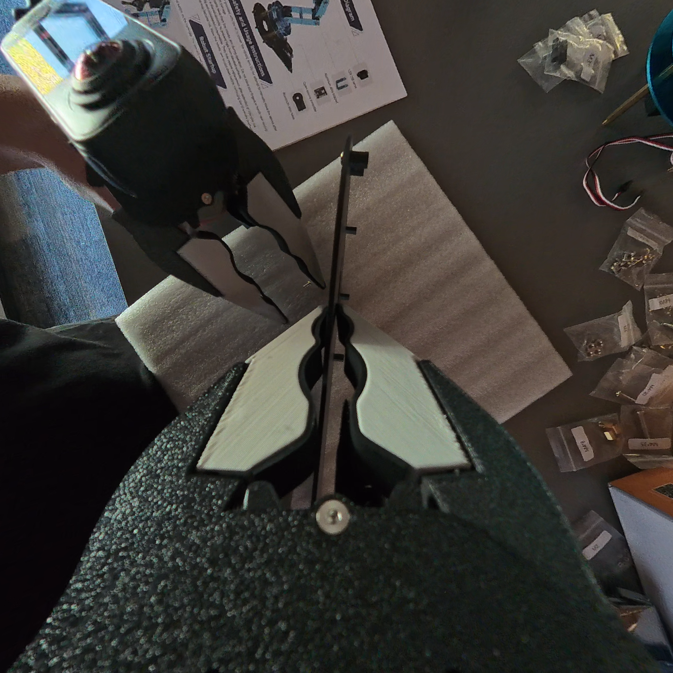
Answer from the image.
Estimate the camera's range to the point at x=475, y=454.

66 mm

Which is further off, the point at x=102, y=291 or the point at x=435, y=222?

the point at x=102, y=291

does the point at x=663, y=399 sit further than 400 mm away from the lens
(Y/N)

N

Depth reading at the point at x=589, y=64?

248 mm

With the point at x=316, y=359 as zero, what's the depth of the point at x=655, y=374?

140 mm

Can you measure the point at x=655, y=374 to the point at x=475, y=454?

301 mm

